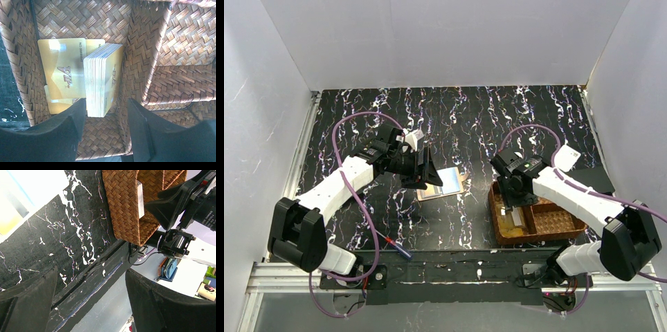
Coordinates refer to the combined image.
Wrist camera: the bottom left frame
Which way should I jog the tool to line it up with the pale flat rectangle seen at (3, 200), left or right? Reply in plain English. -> The lateral correction needed for the pale flat rectangle seen at (3, 200) is to the left.
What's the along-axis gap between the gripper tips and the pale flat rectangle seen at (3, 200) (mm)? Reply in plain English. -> The remaining forward travel before the fingers are even with the pale flat rectangle seen at (3, 200) is 85 mm.
